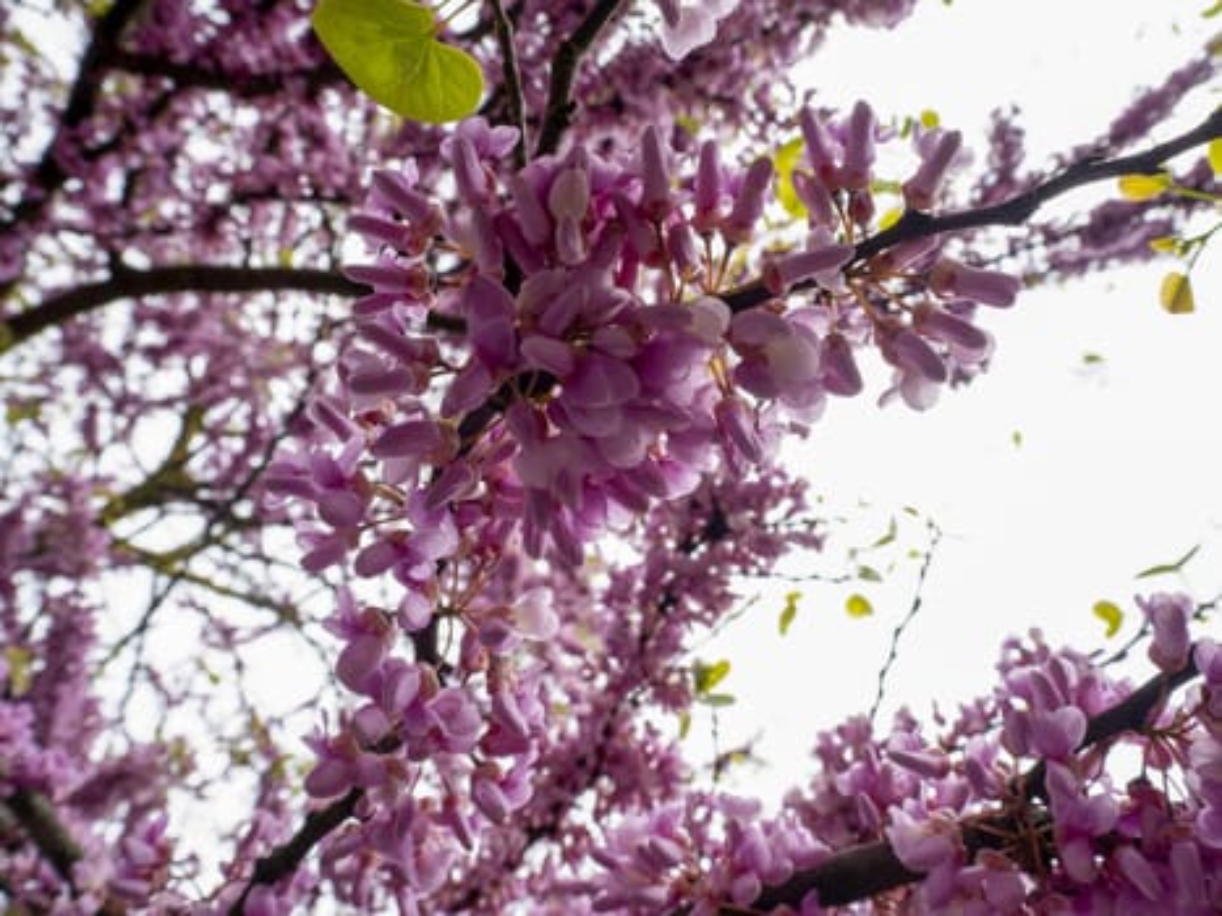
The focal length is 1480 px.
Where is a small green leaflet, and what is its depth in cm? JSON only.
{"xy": [786, 176], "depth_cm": 35.5}
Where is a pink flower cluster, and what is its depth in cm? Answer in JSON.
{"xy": [571, 427], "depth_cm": 19.7}
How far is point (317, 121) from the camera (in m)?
0.475
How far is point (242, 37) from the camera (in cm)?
46.0
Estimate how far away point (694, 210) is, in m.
0.208
